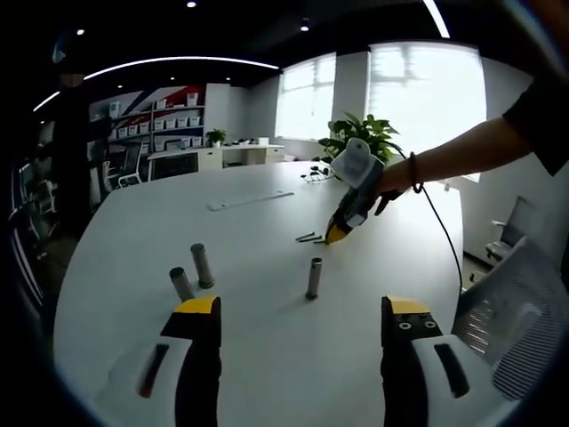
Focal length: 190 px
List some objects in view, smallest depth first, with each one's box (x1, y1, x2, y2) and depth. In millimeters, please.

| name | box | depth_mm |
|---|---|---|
| metal cylinder | [169, 267, 195, 302] | 166 |
| metal cylinder | [305, 257, 322, 300] | 216 |
| metal cylinder | [191, 243, 214, 289] | 231 |
| green potted plant | [318, 112, 398, 165] | 789 |
| white desk | [148, 145, 284, 181] | 2637 |
| green potted plant | [206, 129, 227, 148] | 2987 |
| white storage bin | [187, 93, 198, 107] | 3784 |
| white storage bin | [191, 137, 203, 147] | 4411 |

